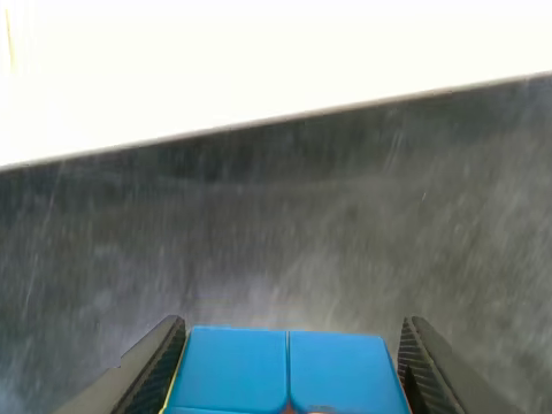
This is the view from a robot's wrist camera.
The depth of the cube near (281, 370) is 0.075 metres.
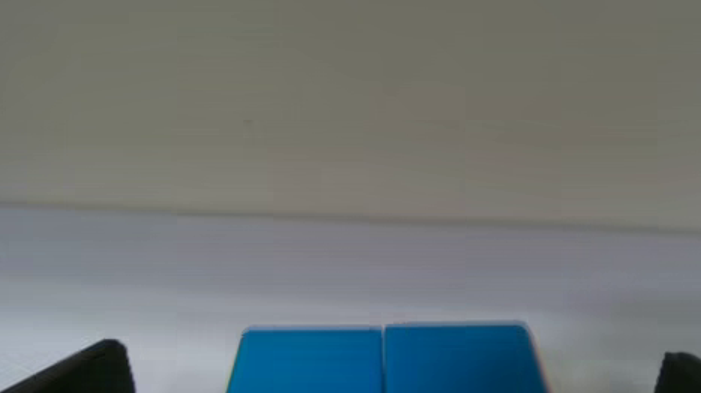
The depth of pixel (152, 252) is 0.198 metres.
